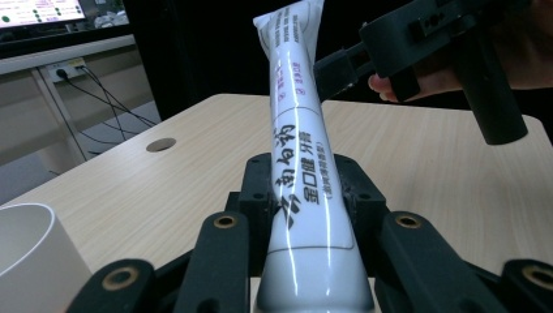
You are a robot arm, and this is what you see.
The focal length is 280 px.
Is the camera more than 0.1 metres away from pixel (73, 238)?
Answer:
Yep.
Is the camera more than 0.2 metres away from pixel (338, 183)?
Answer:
Nope.
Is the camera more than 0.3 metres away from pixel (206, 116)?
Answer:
Yep.
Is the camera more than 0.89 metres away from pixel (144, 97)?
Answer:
Yep.
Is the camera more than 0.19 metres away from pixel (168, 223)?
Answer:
Yep.
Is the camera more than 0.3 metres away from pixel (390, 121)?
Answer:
Yep.
